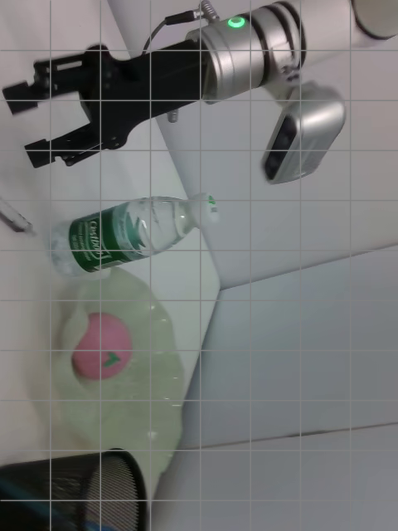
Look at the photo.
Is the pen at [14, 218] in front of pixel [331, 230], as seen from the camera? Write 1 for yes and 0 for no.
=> 1
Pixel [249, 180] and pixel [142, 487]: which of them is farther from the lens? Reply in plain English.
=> Pixel [249, 180], by depth.
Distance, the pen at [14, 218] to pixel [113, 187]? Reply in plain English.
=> Somewhere around 23.2 cm.
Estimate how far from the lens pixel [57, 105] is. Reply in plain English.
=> Roughly 60.5 cm.
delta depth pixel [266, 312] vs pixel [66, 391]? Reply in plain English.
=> Depth difference is 43.4 cm.
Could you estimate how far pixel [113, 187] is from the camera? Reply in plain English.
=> Its depth is about 68.7 cm.
